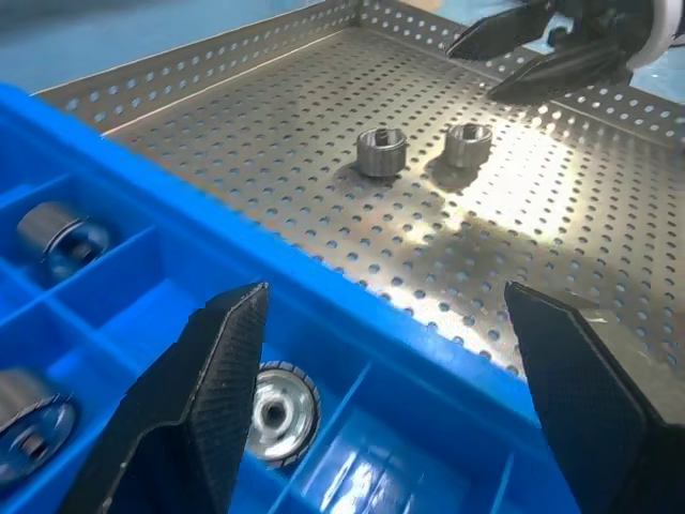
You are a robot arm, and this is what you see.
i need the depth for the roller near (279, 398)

I'd say 5.8 inches.

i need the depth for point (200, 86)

I'd say 14.3 inches.

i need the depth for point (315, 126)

I'd say 14.0 inches.

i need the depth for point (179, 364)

I'd say 2.6 inches.

